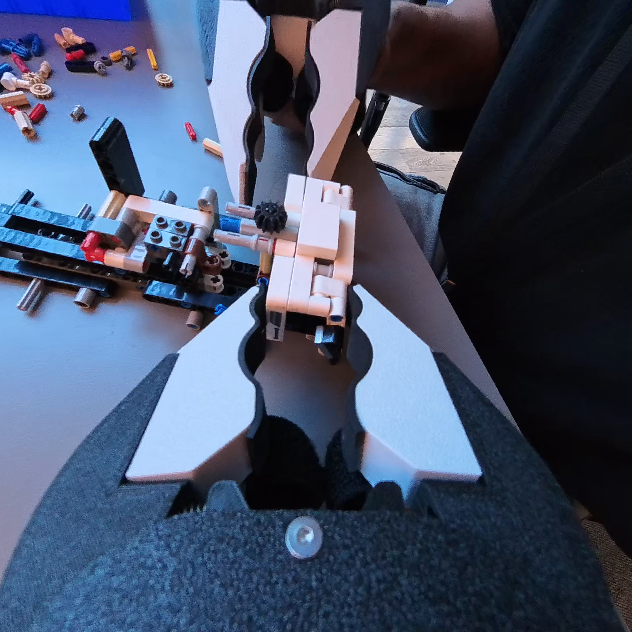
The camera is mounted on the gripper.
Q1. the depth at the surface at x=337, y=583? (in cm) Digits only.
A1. 4.4

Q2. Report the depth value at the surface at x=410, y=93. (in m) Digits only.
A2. 0.321

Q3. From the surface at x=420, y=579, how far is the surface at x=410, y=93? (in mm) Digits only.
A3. 390

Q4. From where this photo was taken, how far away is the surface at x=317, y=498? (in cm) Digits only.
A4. 14.1

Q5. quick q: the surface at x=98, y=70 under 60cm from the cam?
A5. Yes

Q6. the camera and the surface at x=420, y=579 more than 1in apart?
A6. Yes

